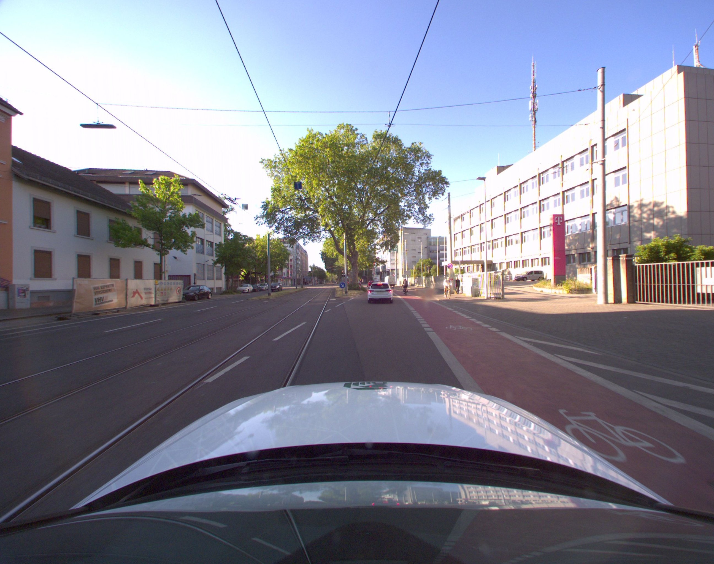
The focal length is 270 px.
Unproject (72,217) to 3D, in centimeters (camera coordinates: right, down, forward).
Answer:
(-2101, -447, 1941)

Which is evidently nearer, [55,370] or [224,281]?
[55,370]

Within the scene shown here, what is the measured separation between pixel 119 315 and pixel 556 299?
85.6 ft

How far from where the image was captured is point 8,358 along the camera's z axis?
5734 mm

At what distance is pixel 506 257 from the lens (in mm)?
55617

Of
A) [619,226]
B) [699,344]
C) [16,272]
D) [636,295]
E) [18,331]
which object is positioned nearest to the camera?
[699,344]

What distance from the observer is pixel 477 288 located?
21.7m

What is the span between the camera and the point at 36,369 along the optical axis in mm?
5008

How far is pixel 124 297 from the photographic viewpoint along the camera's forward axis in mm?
16193

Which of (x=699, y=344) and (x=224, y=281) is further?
(x=224, y=281)

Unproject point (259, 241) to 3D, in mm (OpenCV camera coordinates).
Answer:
(-22881, -8485, 59568)

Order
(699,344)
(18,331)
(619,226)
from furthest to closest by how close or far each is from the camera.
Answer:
(619,226) > (18,331) > (699,344)

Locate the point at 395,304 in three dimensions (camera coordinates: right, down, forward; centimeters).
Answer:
(218, 152, 1716)

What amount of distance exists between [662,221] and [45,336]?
4839cm

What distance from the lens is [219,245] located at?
128 feet

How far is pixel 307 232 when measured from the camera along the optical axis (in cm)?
3927

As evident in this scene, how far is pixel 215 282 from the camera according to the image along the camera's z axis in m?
43.6

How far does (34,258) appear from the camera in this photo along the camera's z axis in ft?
55.2

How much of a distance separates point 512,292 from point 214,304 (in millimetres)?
23921

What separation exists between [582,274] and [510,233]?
34504 millimetres

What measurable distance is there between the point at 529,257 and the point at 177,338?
5539 centimetres

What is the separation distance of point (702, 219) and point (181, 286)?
51062mm

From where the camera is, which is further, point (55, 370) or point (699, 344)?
point (699, 344)
